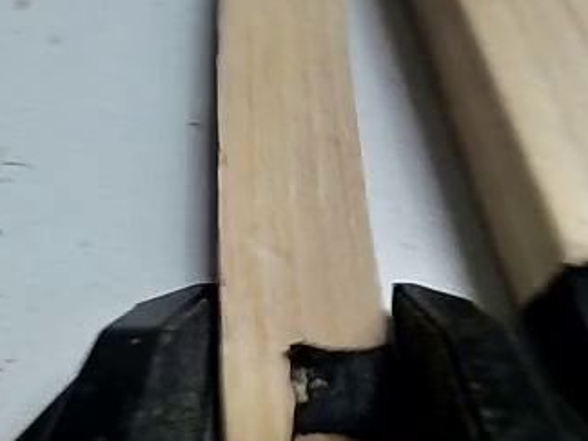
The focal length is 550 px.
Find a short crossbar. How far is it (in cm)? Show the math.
Position in the image: (282, 140)
Endpoints: (218, 164), (359, 160)
Size in pixels = sqrt((359 - 218)^2 + (164 - 160)^2) = 141 px
Real size: about 2.6 cm
Depth = focal length * real size / size in pixels = 550 * 2.6 / 141 = 10.1 cm
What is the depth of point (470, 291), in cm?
10.5
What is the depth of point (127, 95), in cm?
11.8
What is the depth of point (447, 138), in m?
0.118
